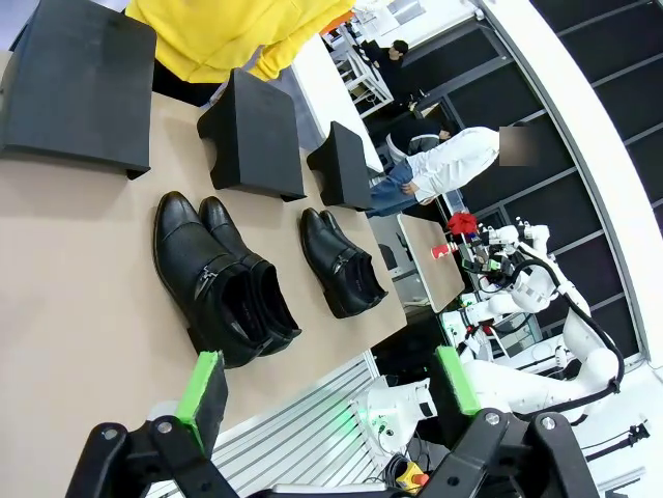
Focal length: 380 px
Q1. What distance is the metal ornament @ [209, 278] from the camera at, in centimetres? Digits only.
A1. 46.5

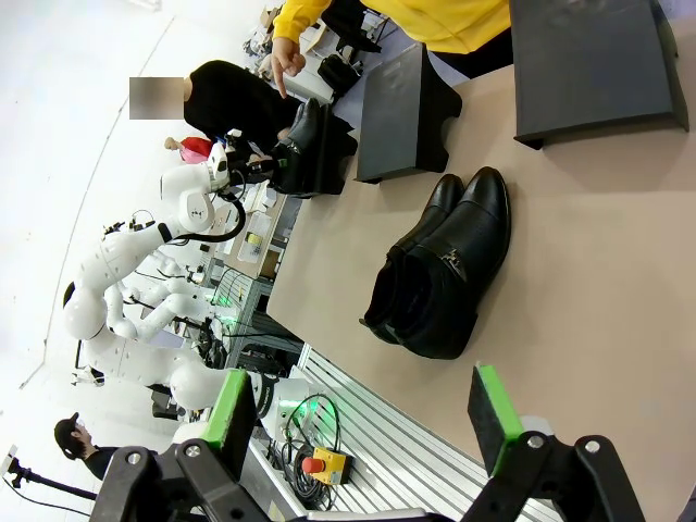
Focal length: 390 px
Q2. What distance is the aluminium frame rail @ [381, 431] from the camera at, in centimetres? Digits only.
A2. 79.2

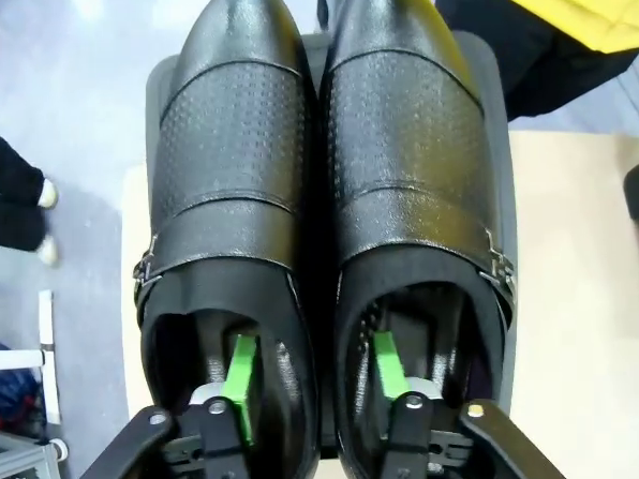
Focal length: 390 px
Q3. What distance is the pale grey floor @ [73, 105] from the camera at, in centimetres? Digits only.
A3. 142.8

